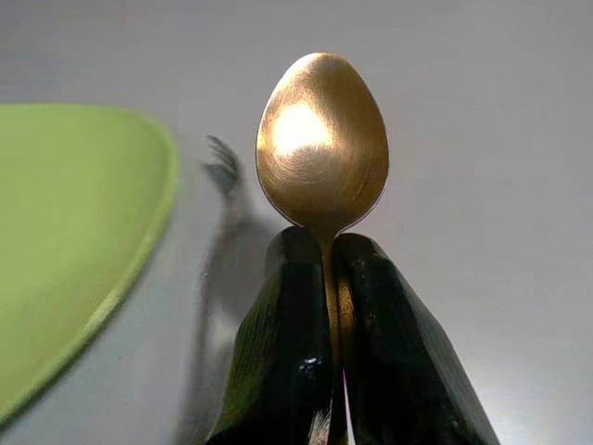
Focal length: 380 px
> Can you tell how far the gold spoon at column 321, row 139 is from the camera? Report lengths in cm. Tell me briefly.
11.6 cm, roughly.
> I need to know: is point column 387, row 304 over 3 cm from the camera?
yep
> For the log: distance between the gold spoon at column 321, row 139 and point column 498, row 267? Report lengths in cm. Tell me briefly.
Around 9.2 cm.
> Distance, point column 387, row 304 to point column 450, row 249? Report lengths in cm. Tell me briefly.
Close to 10.1 cm.
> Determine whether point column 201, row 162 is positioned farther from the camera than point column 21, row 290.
yep
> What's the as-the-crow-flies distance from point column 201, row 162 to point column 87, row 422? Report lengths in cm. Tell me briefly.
11.9 cm or so.
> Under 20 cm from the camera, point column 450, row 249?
yep
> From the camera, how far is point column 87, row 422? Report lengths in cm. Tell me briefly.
11.3 cm from the camera.
